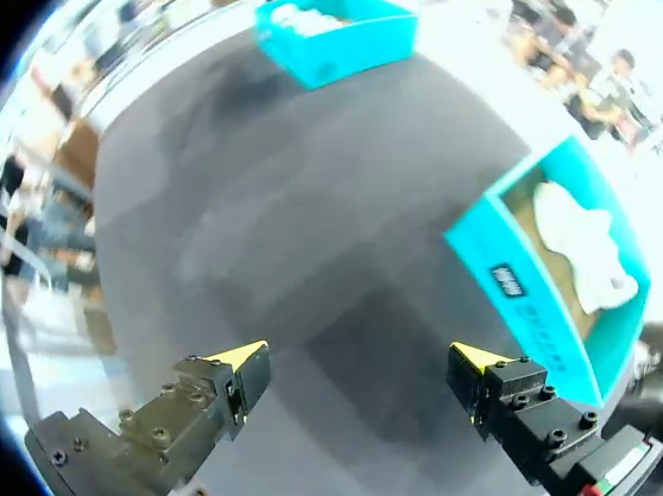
The point at <436, 196> further away than the point at <490, 290>?
A. No B. Yes

B

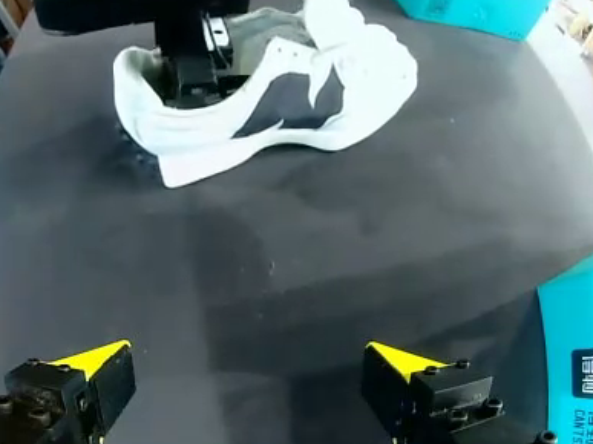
The point at <428, 408> further away than the point at <138, 346>?
A. Yes B. No

B

